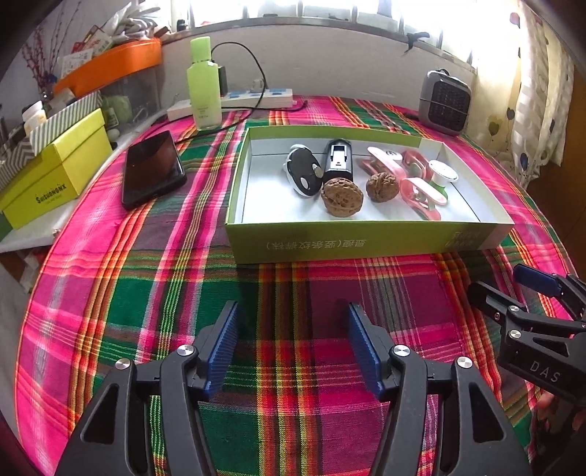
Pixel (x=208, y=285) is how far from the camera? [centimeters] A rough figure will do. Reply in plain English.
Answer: It's about 14 cm away.
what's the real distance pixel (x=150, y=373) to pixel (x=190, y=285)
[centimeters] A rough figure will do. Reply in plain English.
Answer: Somewhere around 8 cm.
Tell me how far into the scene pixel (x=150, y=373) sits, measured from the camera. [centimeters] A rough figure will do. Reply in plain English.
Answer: About 6 cm from the camera.
